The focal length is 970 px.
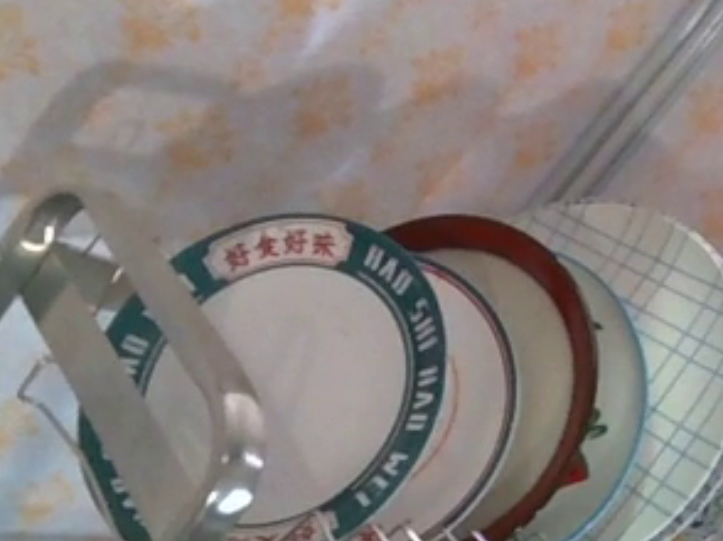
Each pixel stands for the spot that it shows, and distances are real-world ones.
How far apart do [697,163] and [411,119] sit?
26.1 cm

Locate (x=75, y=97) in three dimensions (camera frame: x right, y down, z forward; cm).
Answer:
(-16.1, -9.8, 57.2)

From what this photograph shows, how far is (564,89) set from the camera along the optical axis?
0.793 m

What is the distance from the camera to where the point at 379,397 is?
43.4cm

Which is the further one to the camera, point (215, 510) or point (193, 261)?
point (193, 261)

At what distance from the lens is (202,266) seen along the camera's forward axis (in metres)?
0.499

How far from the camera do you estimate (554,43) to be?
2.476 ft

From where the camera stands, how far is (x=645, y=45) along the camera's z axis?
814 mm

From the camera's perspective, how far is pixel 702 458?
1.686 feet

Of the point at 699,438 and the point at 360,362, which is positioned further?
the point at 699,438

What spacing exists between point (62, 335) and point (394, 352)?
154 millimetres

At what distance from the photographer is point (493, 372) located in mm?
476

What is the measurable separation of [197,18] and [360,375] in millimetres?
257

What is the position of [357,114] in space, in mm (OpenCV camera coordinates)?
(-1, -110, 693)

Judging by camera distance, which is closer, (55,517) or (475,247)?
(475,247)

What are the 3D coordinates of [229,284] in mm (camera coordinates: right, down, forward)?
(-65, 7, 494)

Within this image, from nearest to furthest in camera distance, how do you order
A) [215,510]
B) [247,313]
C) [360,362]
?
[215,510], [360,362], [247,313]

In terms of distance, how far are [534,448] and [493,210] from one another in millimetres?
397

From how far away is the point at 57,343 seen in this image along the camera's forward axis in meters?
0.461

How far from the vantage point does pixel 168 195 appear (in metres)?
0.651

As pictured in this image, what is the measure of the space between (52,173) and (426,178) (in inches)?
11.63

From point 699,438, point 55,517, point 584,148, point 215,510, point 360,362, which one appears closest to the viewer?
point 215,510

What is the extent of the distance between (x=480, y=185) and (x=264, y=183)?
20.9cm
